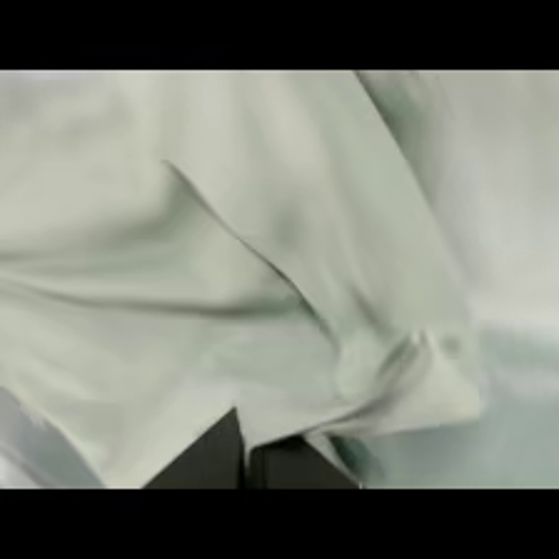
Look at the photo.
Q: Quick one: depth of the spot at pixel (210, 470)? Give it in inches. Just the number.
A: 5.5
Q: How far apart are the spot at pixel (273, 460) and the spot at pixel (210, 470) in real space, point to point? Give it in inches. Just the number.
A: 0.7
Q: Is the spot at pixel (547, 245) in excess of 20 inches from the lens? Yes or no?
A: No.
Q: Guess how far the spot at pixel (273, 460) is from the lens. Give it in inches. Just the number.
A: 5.9
